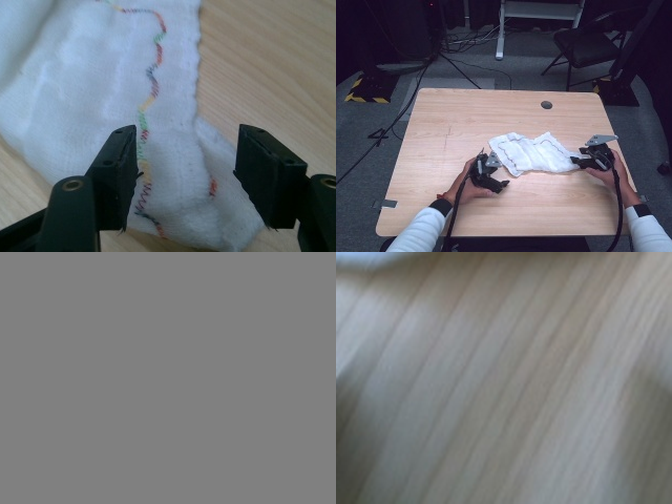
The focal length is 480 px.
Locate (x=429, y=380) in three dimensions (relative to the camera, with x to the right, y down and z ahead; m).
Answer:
(-0.016, 0.000, 0.102)

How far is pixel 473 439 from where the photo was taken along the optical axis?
0.323ft

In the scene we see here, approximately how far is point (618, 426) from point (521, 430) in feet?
0.066

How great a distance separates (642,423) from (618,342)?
0.062ft

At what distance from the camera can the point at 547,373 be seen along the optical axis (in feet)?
0.344

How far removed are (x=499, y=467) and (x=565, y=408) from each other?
19mm

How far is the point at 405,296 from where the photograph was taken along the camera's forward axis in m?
0.109

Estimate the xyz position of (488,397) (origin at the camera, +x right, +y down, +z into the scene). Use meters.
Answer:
(-0.003, 0.004, 0.102)

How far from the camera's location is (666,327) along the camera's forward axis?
0.111m

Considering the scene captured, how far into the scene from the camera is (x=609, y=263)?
0.381 feet

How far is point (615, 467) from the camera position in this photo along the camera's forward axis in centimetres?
9.9

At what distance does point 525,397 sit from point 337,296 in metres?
0.050

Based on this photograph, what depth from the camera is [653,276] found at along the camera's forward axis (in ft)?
0.380

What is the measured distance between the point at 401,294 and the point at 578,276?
0.042m

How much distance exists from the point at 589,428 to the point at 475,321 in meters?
0.034

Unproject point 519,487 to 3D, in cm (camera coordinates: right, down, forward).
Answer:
(0.3, 2.1, 9.6)

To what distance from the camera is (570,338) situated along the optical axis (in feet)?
0.356

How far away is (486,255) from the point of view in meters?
0.115
